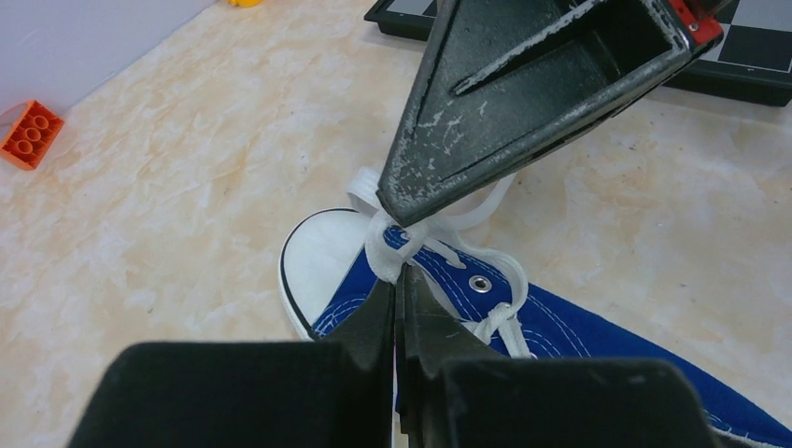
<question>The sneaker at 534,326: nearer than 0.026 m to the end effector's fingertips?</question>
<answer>no</answer>
